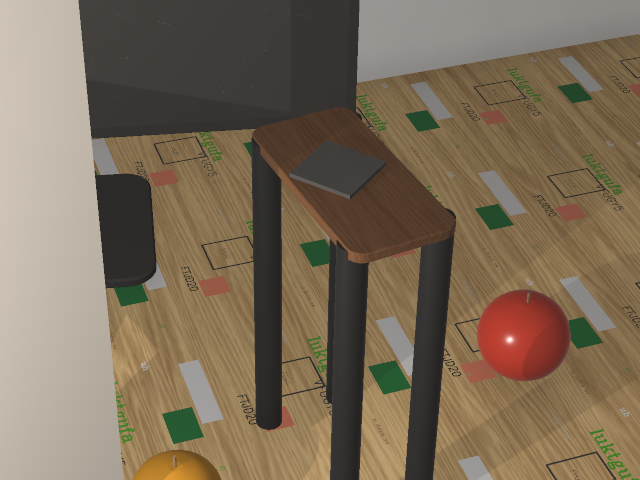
how much further back is the spot at column 259, row 46 compared to the tile @ column 338, row 169
Answer in feet.
Answer: 1 ft
how much further back is the spot at column 404, row 393 compared to the spot at column 25, row 321
Answer in feet.
Answer: 1 ft
how much further back is the spot at column 287, row 43 compared to the spot at column 443, row 283
Answer in feet.
Answer: 1 ft
Of the spot at column 501, row 100 and the spot at column 505, row 323, which sits deeper in the scene?
Answer: The spot at column 501, row 100
